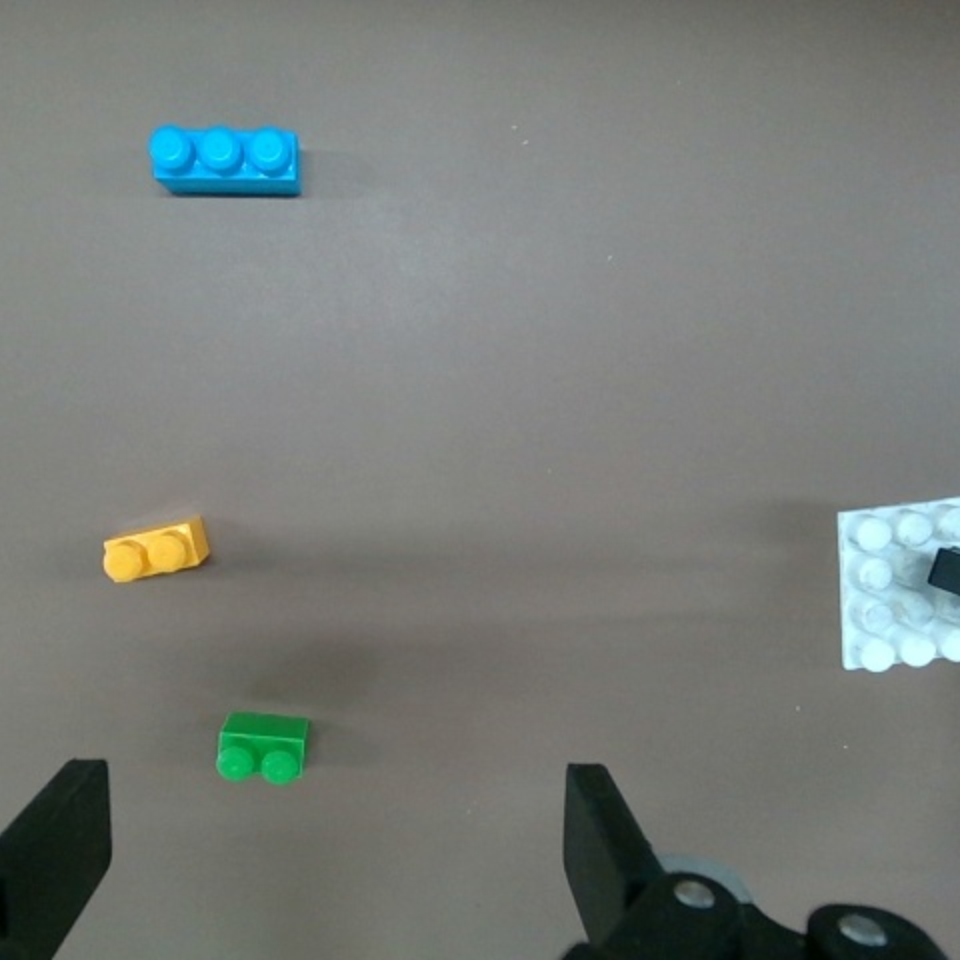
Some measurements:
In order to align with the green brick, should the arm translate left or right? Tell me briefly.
I'd say left.
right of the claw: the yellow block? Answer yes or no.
No
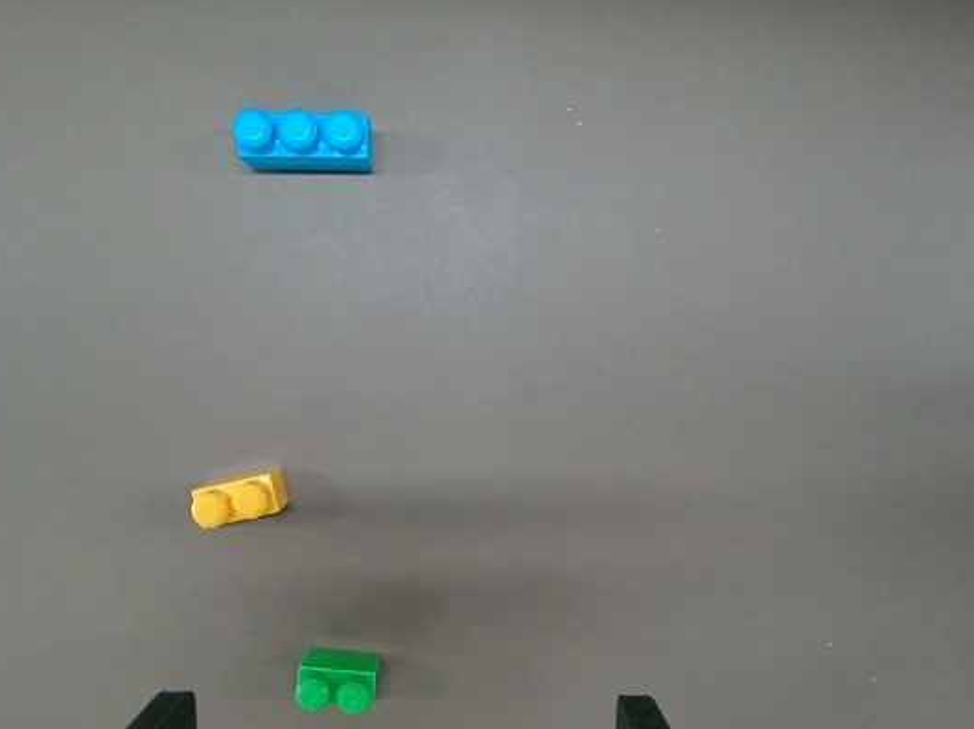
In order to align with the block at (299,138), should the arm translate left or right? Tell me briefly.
I'd say left.
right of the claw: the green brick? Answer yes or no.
No
